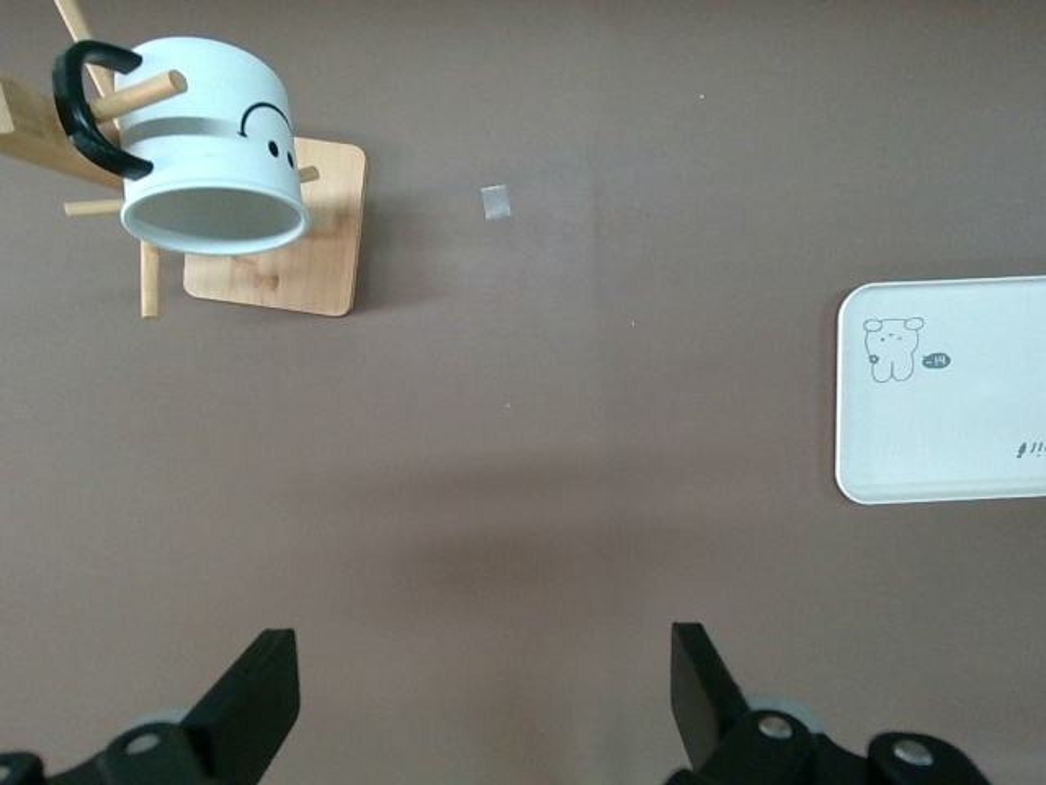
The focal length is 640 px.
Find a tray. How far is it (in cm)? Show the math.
Location: (942, 358)
Opposite edges: (940, 282), (940, 499)
Apparent size = 499 - 282 = 217 px
Actual size ≈ 21.7 cm
Depth = focal length * actual size / apparent size = 640 * 21.7 / 217 = 64.0 cm
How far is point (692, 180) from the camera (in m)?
0.598
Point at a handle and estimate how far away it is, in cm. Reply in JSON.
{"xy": [100, 151], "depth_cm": 29.4}
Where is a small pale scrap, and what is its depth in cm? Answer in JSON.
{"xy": [496, 195], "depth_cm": 59.9}
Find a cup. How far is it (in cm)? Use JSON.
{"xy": [205, 162], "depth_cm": 30.7}
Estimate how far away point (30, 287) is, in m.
0.607
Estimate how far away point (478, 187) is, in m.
0.598
